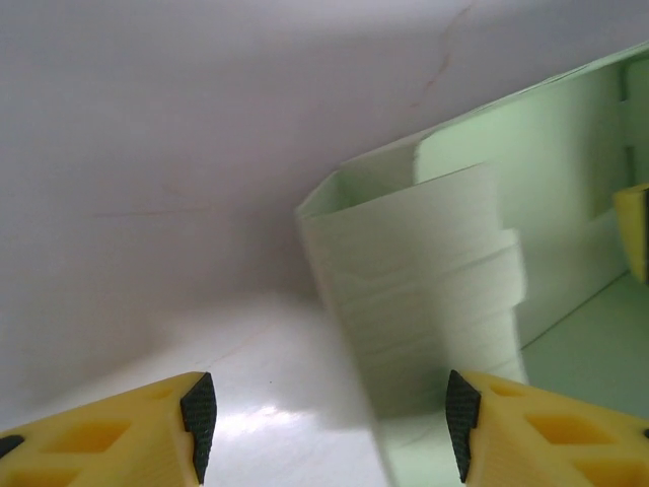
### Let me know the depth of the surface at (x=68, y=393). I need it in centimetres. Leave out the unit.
9.6

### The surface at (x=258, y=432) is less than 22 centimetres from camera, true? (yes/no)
yes

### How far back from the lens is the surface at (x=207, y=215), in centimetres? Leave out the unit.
10.6

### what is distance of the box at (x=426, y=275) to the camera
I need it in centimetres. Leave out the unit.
8.6

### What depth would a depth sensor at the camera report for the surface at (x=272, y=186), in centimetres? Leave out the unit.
11.2

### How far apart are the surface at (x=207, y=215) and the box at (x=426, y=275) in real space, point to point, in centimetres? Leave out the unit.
5.8

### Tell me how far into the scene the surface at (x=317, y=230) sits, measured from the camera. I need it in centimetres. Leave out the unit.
8.4

